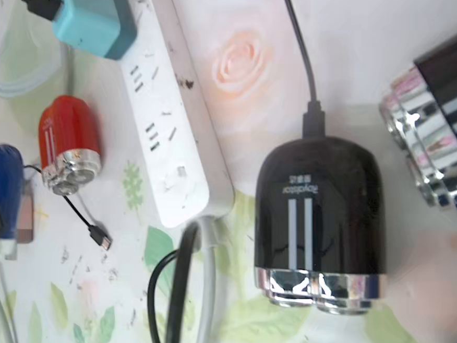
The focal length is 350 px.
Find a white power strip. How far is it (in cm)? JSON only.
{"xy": [185, 163], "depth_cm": 20.1}
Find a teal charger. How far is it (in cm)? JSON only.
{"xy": [91, 22], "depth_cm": 20.9}
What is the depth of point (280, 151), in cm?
16.1
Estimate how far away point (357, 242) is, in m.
0.14
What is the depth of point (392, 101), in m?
0.13
